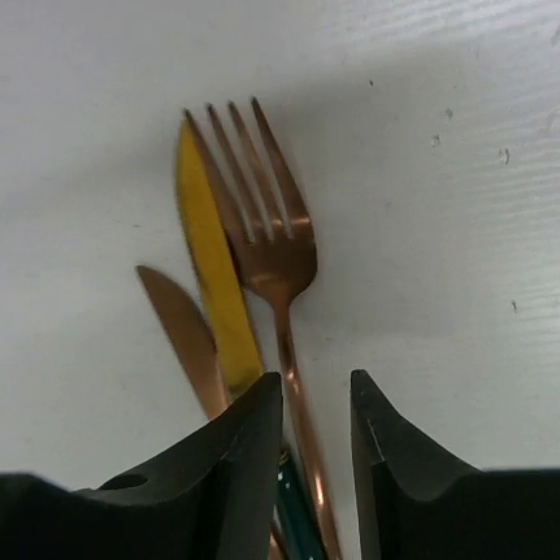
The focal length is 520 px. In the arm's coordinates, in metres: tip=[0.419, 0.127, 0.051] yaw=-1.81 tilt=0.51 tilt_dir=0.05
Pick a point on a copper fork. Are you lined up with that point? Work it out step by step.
Copper fork: at (264, 228)
Where the gripper would land: (328, 349)
Gap right in the image ≈ -0.017 m
Gap up in the image ≈ 0.041 m
Image right, in the arm's axes = (cos(yaw), sin(yaw)) = (cos(-1.81), sin(-1.81)) = (-0.237, -0.972)
Image up, in the arm's axes = (-sin(yaw), cos(yaw)) = (0.972, -0.237)
Move = gap right × image right + gap up × image up = -0.017 × (-0.237, -0.972) + 0.041 × (0.972, -0.237) = (0.044, 0.007) m
New position = tip + move = (0.419, 0.127) + (0.044, 0.007) = (0.463, 0.134) m
Length of the move = √(0.044² + 0.007²) = 0.045 m
Lined up (within 0.02 m)? 0.045 ≥ 0.02, so no
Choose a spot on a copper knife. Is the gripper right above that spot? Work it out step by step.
Copper knife: at (182, 331)
Where the gripper would land: (328, 349)
Gap right in the image ≈ -0.049 m
Gap up in the image ≈ 0.003 m
Image right, in the arm's axes = (cos(yaw), sin(yaw)) = (cos(-1.81), sin(-1.81)) = (-0.237, -0.972)
Image up, in the arm's axes = (-sin(yaw), cos(yaw)) = (0.972, -0.237)
Move = gap right × image right + gap up × image up = -0.049 × (-0.237, -0.972) + 0.003 × (0.972, -0.237) = (0.015, 0.047) m
New position = tip + move = (0.419, 0.127) + (0.015, 0.047) = (0.434, 0.174) m
Length of the move = √(0.015² + 0.047²) = 0.049 m
Lined up (within 0.02 m)? 0.049 ≥ 0.02, so no
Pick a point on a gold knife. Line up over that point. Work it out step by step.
Gold knife: at (212, 260)
Where the gripper would land: (328, 349)
Gap right in the image ≈ -0.035 m
Gap up in the image ≈ 0.030 m
Image right, in the arm's axes = (cos(yaw), sin(yaw)) = (cos(-1.81), sin(-1.81)) = (-0.237, -0.972)
Image up, in the arm's axes = (-sin(yaw), cos(yaw)) = (0.972, -0.237)
Move = gap right × image right + gap up × image up = -0.035 × (-0.237, -0.972) + 0.030 × (0.972, -0.237) = (0.037, 0.027) m
New position = tip + move = (0.419, 0.127) + (0.037, 0.027) = (0.456, 0.154) m
Length of the move = √(0.037² + 0.027²) = 0.046 m
Lined up before moving (within 0.02 m)? 0.046 ≥ 0.02, so no
